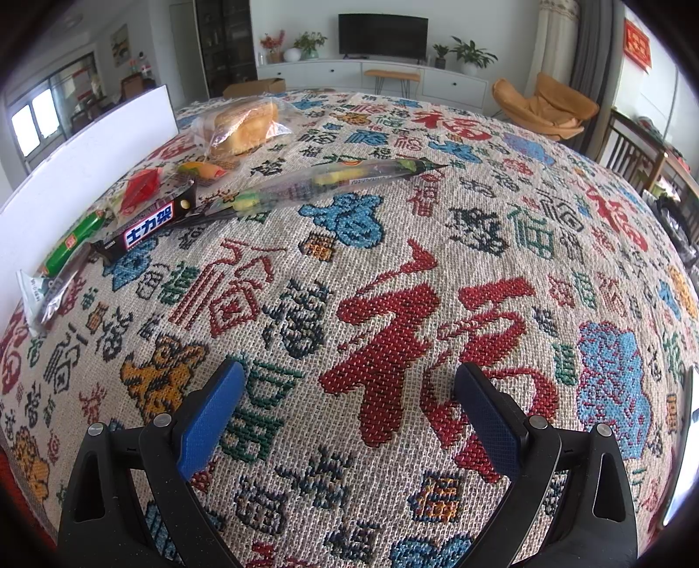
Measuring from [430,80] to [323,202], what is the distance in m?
2.593

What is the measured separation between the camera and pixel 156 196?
21.3cm

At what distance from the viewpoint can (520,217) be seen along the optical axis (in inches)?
6.90

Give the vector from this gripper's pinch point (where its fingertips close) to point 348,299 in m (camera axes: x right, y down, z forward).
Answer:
(0.000, -0.032, 0.006)

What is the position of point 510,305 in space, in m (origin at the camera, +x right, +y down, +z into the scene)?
(0.094, 0.009, 0.132)

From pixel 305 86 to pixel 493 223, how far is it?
114.14 inches

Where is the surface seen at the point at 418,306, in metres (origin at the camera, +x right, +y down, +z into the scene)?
(0.037, 0.009, 0.135)

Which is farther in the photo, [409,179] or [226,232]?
[409,179]

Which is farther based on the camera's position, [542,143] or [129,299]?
[542,143]

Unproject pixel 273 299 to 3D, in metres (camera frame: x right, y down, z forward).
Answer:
(-0.037, 0.005, 0.135)

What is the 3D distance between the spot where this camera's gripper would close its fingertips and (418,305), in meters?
0.046

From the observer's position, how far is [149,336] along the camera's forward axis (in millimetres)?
119

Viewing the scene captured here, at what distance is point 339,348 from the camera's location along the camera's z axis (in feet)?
0.393

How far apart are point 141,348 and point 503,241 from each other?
0.237m

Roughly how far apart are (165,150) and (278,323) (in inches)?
14.30

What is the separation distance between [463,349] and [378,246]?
7.7 cm

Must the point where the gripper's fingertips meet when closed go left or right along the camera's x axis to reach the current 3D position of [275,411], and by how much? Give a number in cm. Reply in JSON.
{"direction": "left", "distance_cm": 3.0}

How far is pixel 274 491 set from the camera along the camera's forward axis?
0.081 meters

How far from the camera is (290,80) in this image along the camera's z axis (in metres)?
2.142

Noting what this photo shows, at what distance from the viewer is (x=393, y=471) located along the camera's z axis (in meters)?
0.087

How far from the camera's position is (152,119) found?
272mm

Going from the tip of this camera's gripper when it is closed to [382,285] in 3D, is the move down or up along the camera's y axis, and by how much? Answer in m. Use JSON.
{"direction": "up", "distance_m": 0.039}

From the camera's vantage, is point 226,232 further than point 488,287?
Yes

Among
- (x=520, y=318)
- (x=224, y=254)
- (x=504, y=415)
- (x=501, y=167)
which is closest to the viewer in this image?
(x=504, y=415)

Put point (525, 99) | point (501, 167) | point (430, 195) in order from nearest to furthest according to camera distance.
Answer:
1. point (430, 195)
2. point (501, 167)
3. point (525, 99)

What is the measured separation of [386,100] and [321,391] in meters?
0.472

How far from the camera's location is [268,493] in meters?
0.081
